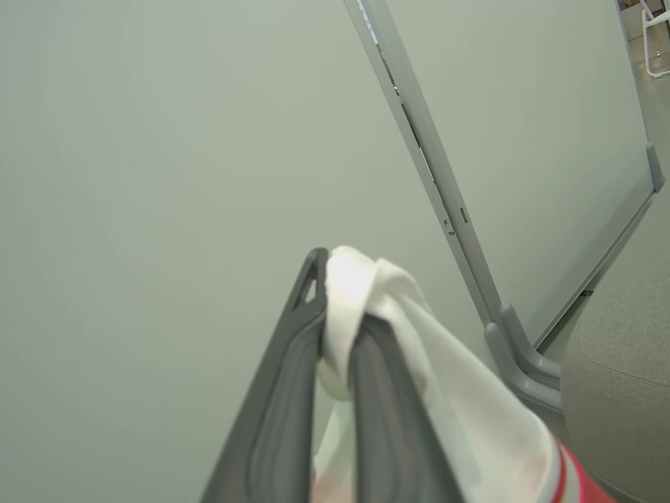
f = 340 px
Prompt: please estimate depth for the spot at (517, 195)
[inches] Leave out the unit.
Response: 32.4

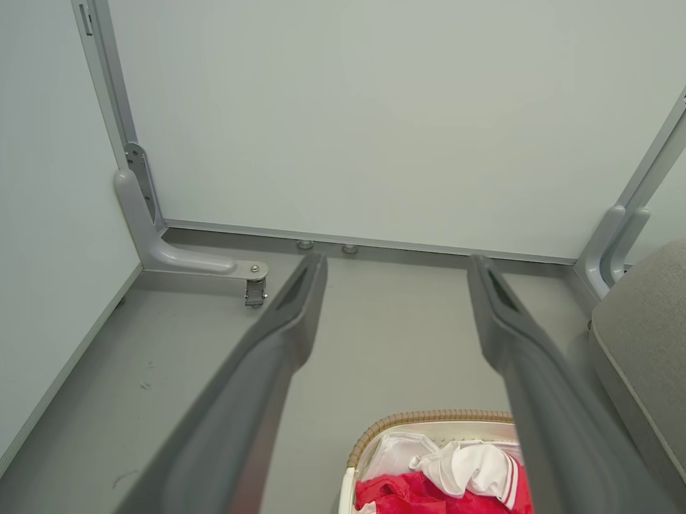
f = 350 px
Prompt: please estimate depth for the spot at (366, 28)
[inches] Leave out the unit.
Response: 22.0

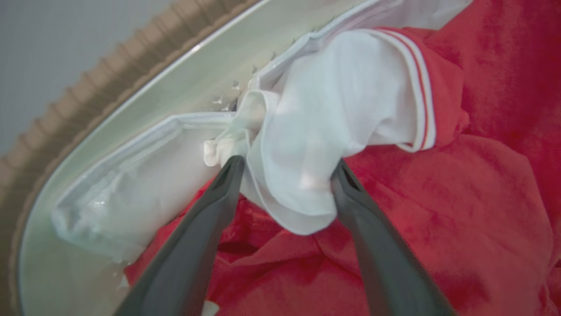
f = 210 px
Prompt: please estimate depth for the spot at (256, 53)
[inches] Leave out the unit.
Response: 4.5

